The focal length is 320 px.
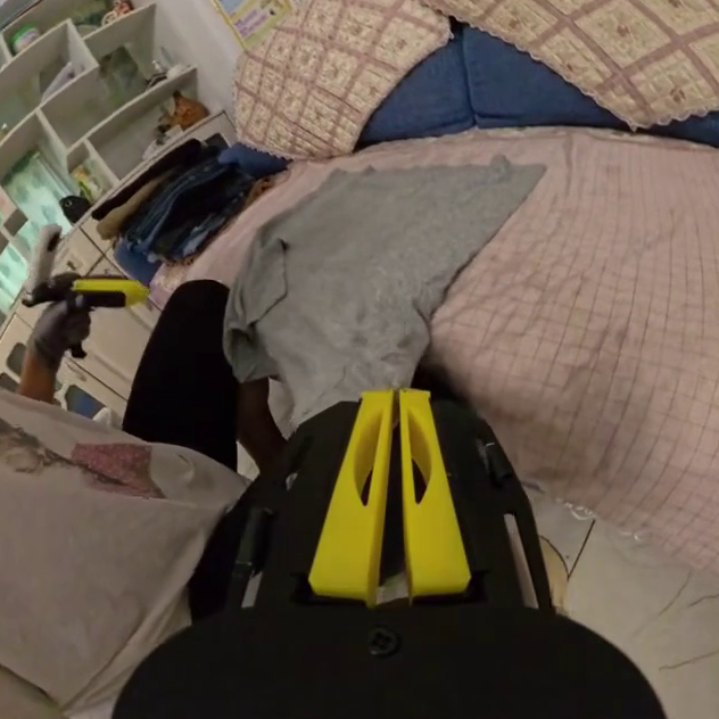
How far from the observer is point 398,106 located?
95.6cm

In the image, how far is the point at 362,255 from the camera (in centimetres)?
61.8

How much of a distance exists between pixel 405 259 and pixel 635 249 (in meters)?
0.377

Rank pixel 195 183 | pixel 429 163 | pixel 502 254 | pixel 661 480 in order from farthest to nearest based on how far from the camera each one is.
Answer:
pixel 195 183 > pixel 429 163 > pixel 502 254 > pixel 661 480

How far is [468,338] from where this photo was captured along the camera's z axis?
15.72 inches

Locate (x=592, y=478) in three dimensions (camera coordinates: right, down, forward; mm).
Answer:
(279, 139, 298)

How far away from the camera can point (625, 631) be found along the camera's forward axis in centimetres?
47.3

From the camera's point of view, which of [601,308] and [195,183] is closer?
[601,308]

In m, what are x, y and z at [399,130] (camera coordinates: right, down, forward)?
(0.122, -0.868, 1.036)

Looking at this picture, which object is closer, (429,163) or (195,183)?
(429,163)

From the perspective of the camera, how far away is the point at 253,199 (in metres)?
1.389

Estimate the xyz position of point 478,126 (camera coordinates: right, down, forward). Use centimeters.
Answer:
(38.2, -83.2, 91.1)

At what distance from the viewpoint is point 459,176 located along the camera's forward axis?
26.48 inches

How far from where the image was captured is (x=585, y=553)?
679 mm

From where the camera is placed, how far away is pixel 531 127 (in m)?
0.760

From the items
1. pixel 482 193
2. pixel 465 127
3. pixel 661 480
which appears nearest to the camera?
pixel 661 480

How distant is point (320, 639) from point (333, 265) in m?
0.652

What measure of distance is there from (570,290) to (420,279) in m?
0.229

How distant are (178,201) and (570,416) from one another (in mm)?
1532

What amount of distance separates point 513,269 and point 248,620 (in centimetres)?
48.4

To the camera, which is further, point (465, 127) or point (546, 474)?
point (465, 127)

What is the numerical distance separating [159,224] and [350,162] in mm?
816

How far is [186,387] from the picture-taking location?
713 millimetres
